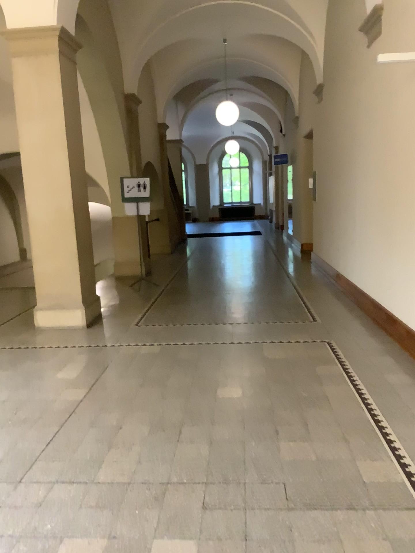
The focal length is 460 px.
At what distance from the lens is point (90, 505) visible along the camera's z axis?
7.34 ft

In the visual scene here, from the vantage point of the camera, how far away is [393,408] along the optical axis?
304cm

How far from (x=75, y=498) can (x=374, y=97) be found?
183 inches

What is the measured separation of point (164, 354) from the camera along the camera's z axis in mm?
4363

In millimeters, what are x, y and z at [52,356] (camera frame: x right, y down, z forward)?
(-1470, 818, 4398)

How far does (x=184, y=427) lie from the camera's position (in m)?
2.95

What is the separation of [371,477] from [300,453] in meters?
0.40

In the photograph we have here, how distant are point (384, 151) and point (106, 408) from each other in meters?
3.60

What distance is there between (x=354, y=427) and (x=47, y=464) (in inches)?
72.2

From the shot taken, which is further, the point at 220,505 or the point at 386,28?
the point at 386,28

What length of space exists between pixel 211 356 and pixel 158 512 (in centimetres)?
211

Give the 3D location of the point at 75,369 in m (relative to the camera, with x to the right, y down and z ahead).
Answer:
(-1.14, 0.86, 4.03)

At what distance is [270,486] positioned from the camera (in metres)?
2.33

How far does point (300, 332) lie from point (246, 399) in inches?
62.6

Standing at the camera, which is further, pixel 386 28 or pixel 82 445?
pixel 386 28

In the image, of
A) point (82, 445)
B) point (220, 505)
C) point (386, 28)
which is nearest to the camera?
point (220, 505)

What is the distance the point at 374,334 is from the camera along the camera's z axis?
4.53m

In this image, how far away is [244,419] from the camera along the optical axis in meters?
3.03

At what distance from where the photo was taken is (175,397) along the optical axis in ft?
11.2

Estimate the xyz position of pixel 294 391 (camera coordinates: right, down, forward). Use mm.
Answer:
(646, 892, 3422)

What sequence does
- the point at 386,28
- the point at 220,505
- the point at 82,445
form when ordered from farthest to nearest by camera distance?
the point at 386,28 → the point at 82,445 → the point at 220,505

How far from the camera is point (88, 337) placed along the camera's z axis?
4996mm
